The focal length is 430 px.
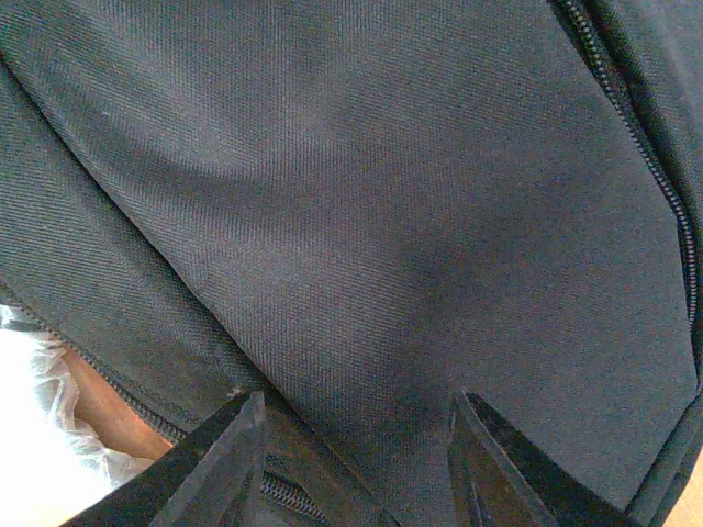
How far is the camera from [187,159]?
94 millimetres

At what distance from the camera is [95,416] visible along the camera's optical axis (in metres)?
0.139

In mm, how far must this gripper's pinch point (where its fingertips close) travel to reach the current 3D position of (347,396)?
9

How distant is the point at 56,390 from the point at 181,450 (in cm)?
9.1

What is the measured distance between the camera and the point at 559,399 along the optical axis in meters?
0.131

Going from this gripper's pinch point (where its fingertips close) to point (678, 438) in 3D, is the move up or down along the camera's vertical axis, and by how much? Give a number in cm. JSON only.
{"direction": "down", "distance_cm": 3.0}

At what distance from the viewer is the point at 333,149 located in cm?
10.7

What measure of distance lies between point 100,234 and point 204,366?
0.120ft

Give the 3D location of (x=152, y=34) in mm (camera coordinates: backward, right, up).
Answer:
(-90, -43, 48)

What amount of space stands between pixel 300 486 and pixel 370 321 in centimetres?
4.8

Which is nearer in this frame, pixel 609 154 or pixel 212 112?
pixel 212 112

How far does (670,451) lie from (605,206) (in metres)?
0.092

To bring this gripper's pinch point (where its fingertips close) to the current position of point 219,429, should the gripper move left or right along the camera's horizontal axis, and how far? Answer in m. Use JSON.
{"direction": "left", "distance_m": 0.024}

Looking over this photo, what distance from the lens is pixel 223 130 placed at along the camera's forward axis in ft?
0.316

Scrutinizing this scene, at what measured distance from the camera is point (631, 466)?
143 mm

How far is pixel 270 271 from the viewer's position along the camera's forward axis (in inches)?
3.91

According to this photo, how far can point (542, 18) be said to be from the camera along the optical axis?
12.7 cm

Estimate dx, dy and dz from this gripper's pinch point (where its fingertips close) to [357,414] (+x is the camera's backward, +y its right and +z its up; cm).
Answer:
(-1.0, 0.0, -0.3)

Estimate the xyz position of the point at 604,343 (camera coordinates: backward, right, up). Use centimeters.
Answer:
(-13.9, 8.2, -2.6)

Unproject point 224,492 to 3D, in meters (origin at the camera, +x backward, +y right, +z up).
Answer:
(-0.067, -0.020, -0.036)

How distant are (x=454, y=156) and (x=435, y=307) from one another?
0.043m

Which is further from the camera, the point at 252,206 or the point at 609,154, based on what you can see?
the point at 609,154

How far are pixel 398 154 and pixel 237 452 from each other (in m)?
0.081

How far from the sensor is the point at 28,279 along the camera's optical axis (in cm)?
9.1
